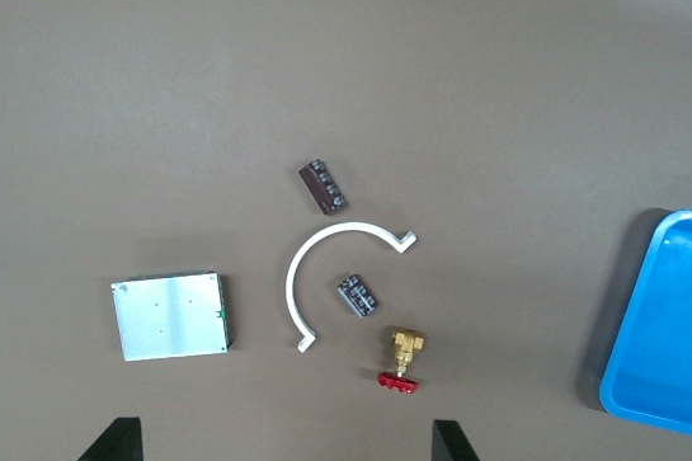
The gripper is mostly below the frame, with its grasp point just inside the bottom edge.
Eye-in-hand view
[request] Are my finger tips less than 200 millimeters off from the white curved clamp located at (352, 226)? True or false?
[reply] False
